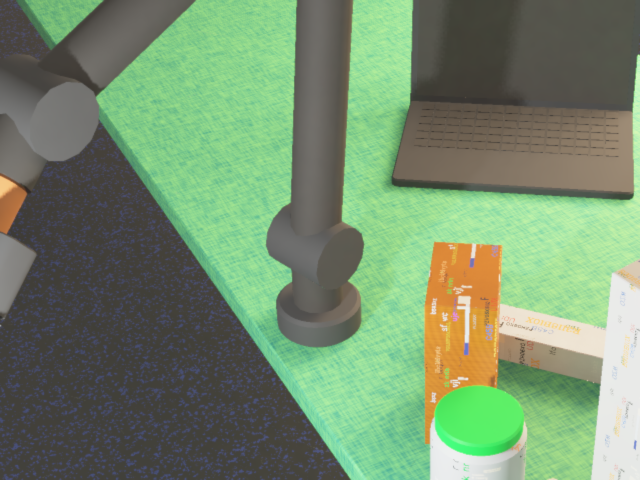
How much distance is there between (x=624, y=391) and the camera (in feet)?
3.577

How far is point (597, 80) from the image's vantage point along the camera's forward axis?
1776 mm

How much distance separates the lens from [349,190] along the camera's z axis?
5.519 feet

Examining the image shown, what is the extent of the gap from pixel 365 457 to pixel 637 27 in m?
0.762

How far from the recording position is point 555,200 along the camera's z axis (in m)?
1.642

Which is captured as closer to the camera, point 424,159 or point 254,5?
point 424,159

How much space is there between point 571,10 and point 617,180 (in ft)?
0.831

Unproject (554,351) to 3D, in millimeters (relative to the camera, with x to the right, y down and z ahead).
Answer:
(242, 115, 1368)

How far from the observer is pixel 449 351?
123.3 centimetres

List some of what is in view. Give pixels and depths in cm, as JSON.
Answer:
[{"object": "jar", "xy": [478, 436], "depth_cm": 115.4}]

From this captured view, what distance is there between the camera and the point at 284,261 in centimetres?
140.3

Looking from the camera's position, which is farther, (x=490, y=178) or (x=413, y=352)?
(x=490, y=178)

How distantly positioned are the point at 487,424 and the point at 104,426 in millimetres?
1293

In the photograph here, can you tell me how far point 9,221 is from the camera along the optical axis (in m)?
1.111

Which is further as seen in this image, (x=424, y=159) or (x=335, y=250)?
(x=424, y=159)

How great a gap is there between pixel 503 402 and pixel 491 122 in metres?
0.665

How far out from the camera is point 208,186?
5.596 ft

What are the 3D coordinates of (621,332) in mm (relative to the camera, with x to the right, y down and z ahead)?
(242, 74, 1064)
